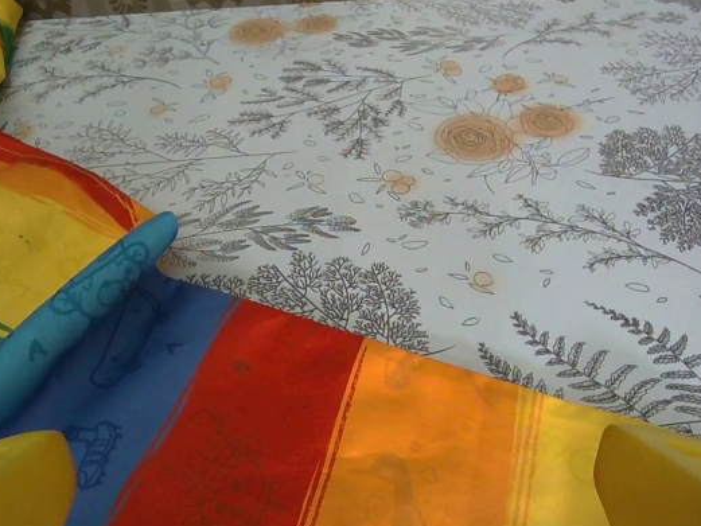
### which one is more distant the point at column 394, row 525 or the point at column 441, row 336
The point at column 441, row 336 is deeper.

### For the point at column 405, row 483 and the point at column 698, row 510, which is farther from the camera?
The point at column 405, row 483 is farther.

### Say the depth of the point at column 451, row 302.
Close to 206 mm.

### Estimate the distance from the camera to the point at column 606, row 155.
260 mm.

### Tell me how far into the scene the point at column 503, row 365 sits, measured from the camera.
I'd estimate 187 mm.

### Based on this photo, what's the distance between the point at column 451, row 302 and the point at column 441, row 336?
roughly 17 mm

